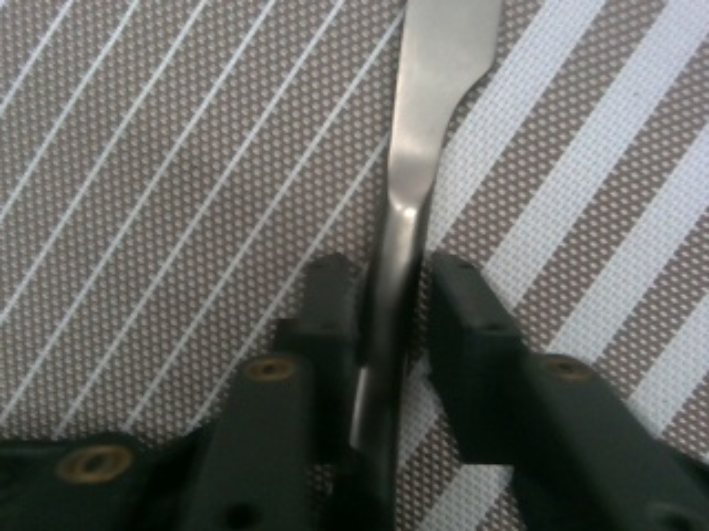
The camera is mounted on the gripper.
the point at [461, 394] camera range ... 7.5 centimeters
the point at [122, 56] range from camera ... 10.5 centimeters
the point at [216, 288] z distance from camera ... 10.9 centimeters
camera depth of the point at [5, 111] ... 10.6 centimeters
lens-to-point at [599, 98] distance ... 10.7 centimeters
